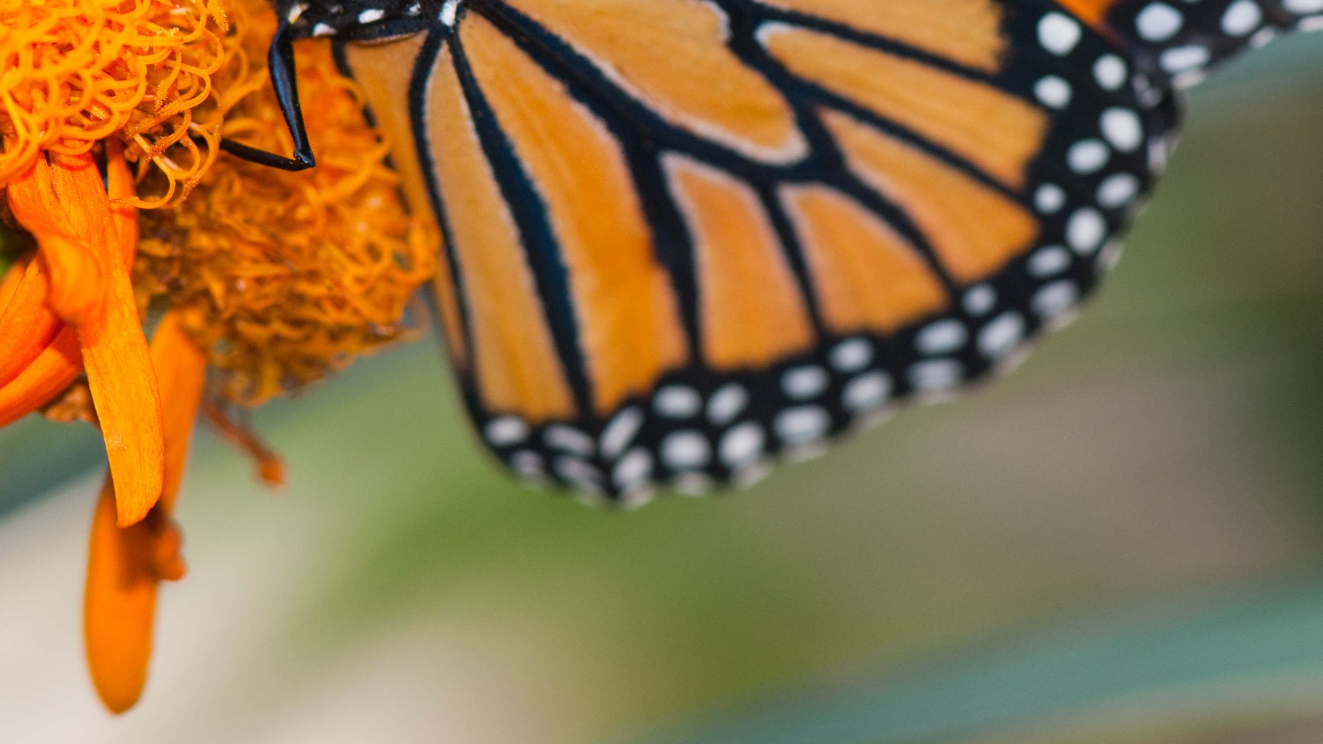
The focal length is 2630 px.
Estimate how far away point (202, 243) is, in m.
0.100
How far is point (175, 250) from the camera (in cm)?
9.9
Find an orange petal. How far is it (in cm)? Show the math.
Location: (139, 543)
Edge pixels: (104, 702), (185, 337)
Span in the image = sqrt((185 - 104)^2 + (702 - 337)^2) = 374 px
Real span ≈ 1.4 cm
Depth = focal length * real span / span in the image = 2630 * 1.4 / 374 = 9.8 cm
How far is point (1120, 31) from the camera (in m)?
0.119
